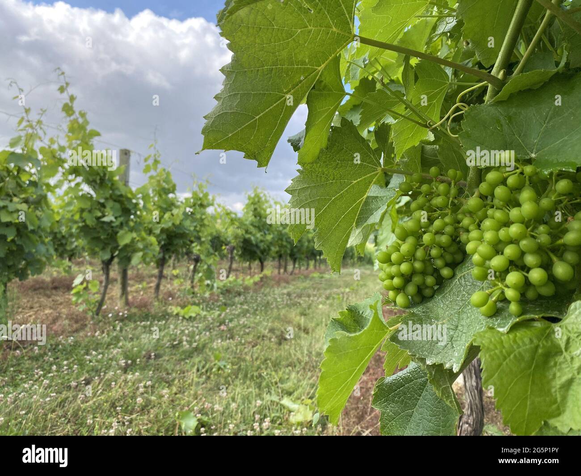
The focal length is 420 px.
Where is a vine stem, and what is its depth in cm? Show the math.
Pixel: (433, 59)
Endpoints: (356, 36), (503, 82)
Apparent size = √((503 − 356)² + (82 − 36)²) = 154 px
Physical size ≈ 9.3 cm
Distance = focal length × physical size ÷ apparent size = 420 × 9.3 ÷ 154 = 25.4 cm
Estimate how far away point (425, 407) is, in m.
0.32
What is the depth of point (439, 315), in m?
0.26
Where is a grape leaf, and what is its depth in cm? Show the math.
Pixel: (461, 319)
Endpoints: (389, 338), (569, 300)
Apparent size = √((569 − 389)² + (338 − 300)²) = 184 px
Physical size ≈ 11.0 cm
Distance = focal length × physical size ÷ apparent size = 420 × 11.0 ÷ 184 = 25.1 cm
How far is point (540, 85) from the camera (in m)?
0.25
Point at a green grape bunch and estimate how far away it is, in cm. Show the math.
Pixel: (424, 239)
Endpoints: (402, 307), (449, 170)
Apparent size = √((449 − 402)² + (307 − 170)²) = 145 px
Physical size ≈ 9.6 cm
Distance = focal length × physical size ÷ apparent size = 420 × 9.6 ÷ 145 = 27.8 cm
